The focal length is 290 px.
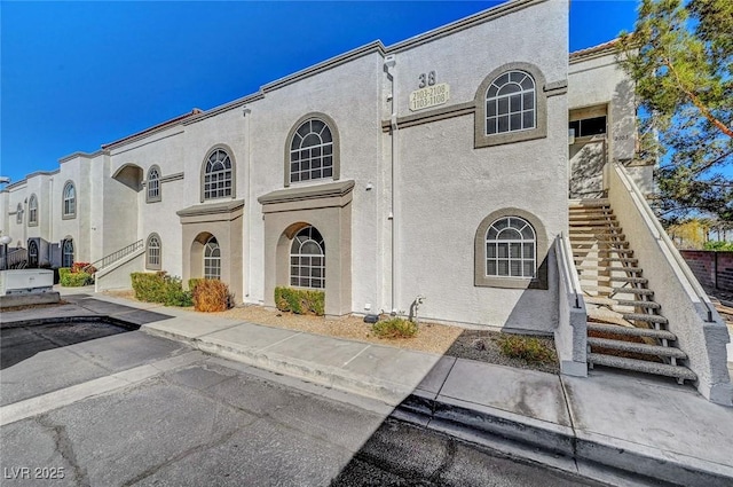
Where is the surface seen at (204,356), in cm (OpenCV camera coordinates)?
(-373, 261, 670)

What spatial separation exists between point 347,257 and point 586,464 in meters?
7.13

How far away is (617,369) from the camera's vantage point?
539cm

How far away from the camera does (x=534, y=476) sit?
3.21 meters

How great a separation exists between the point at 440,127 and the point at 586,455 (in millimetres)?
7875

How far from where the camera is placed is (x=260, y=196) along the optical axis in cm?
1141

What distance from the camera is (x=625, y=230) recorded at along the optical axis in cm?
794

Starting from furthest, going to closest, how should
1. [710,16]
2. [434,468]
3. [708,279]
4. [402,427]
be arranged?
[708,279] > [710,16] > [402,427] > [434,468]

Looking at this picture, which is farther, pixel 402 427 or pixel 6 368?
pixel 6 368

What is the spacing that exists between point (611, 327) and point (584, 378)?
4.50ft

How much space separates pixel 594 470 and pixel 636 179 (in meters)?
10.0

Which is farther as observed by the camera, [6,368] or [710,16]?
[710,16]

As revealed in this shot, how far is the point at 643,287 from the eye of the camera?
21.9 feet

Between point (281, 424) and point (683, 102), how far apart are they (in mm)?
13662

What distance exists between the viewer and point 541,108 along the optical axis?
7.43 m

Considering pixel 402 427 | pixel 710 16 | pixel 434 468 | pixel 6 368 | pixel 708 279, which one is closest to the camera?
pixel 434 468

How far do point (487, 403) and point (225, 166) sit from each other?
42.4 feet

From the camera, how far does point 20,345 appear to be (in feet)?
24.1

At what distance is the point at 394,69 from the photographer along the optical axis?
9.32m

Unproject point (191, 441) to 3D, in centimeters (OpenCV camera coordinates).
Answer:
(-225, 255, 375)

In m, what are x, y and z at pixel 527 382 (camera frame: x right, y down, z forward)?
(2.77, 2.38, 5.00)

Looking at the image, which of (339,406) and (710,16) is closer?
(339,406)

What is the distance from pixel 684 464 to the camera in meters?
3.15
